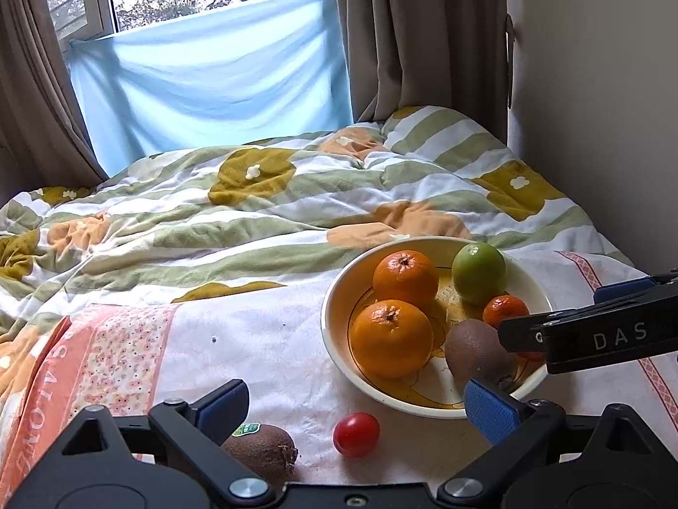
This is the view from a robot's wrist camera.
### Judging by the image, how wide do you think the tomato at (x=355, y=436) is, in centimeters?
3.1 cm

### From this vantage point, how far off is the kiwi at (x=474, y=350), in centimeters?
25.1 cm

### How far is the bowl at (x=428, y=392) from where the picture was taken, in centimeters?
27.2 cm

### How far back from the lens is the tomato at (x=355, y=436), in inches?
9.1 in

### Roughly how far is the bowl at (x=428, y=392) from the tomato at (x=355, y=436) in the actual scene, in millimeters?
72 mm

